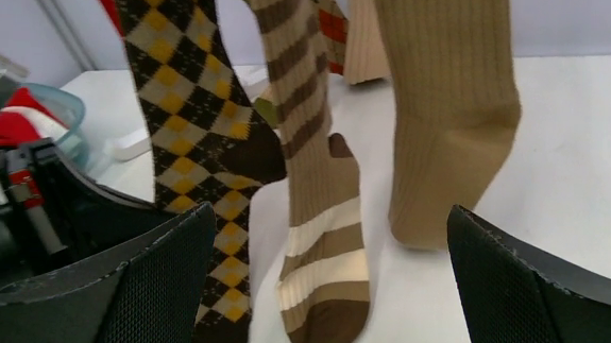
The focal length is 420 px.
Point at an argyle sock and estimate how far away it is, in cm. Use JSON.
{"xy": [216, 151], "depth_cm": 27.5}
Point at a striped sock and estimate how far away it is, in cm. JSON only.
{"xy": [322, 289], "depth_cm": 30.1}
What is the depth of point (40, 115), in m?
0.575
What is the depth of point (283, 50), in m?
0.198
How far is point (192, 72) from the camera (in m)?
0.241
